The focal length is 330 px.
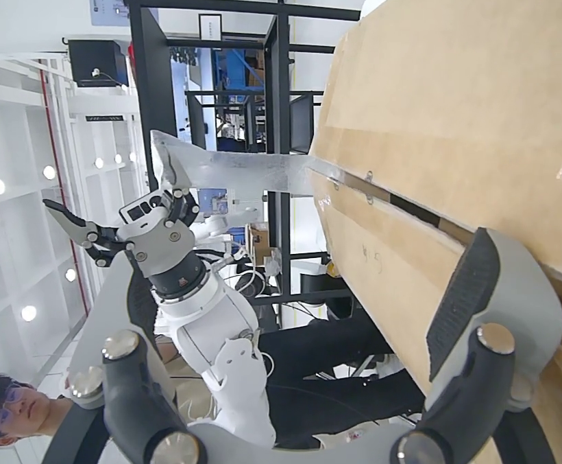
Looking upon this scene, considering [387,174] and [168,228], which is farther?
[168,228]

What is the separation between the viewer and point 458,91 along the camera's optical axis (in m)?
0.11

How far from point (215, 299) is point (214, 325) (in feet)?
0.11

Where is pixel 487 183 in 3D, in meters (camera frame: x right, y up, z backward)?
(0.065, 0.014, -0.099)

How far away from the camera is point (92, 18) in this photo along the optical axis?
301.3cm

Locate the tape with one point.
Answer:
(242, 172)

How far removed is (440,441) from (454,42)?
0.13m

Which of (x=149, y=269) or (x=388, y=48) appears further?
(x=149, y=269)

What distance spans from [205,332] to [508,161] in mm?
376

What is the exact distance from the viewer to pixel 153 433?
0.215 ft

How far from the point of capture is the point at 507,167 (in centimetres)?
9.2

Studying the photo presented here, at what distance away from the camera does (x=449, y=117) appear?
0.381ft

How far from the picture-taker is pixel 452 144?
0.12m

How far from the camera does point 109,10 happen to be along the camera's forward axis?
300.8cm

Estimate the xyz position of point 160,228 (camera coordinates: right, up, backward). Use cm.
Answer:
(-12.3, 0.0, -34.9)

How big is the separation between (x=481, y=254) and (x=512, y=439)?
42mm

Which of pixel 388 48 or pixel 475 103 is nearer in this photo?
pixel 475 103

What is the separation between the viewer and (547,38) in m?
0.08
